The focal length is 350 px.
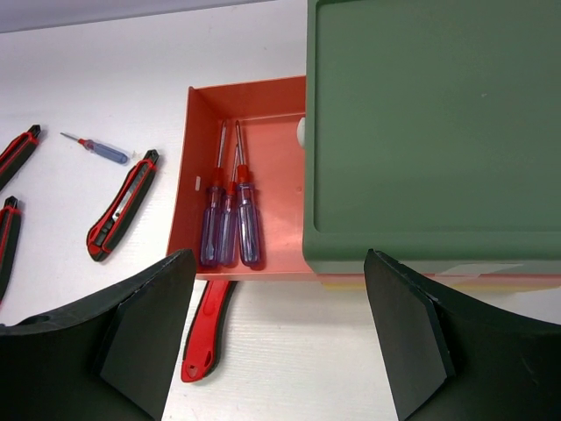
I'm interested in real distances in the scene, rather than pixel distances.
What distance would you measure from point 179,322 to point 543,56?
232mm

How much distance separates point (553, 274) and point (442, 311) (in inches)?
7.17

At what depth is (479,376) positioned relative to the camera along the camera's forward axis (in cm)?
6.2

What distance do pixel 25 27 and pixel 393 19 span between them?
0.70 metres

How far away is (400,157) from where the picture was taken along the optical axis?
18.8 centimetres

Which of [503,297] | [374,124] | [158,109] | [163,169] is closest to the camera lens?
[374,124]

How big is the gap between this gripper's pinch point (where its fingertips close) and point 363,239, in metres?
0.05

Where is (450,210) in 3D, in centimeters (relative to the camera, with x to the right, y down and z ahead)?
(8.8, 0.0, 17.5)

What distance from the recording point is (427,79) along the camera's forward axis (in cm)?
20.0

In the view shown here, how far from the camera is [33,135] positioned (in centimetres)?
50.9

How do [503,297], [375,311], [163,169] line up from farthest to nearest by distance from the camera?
[163,169], [503,297], [375,311]

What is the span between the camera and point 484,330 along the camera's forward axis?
6.2 centimetres

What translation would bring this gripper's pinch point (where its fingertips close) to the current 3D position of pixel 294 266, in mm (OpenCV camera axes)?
(16, 32, 170)

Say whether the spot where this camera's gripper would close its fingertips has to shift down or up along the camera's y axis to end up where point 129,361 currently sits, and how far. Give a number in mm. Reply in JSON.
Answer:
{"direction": "down", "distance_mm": 18}

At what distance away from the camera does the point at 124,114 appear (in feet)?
1.66

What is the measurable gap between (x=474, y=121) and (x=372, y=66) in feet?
0.22

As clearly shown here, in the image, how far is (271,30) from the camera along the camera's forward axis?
0.51m

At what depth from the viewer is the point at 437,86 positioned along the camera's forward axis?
0.646ft

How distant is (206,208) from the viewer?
1.119 ft

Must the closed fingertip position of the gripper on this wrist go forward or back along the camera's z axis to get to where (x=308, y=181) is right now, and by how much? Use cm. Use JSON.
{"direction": "forward", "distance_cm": 4.4}

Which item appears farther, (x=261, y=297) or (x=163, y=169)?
(x=163, y=169)

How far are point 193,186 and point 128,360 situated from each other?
0.25 metres

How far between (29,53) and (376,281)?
2.345 feet

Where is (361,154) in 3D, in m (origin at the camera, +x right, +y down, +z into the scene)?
(0.047, -0.030, 0.193)

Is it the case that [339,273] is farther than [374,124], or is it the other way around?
[339,273]

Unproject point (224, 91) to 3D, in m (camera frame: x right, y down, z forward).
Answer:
(-0.052, -0.116, 0.342)

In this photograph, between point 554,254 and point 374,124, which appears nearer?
point 554,254
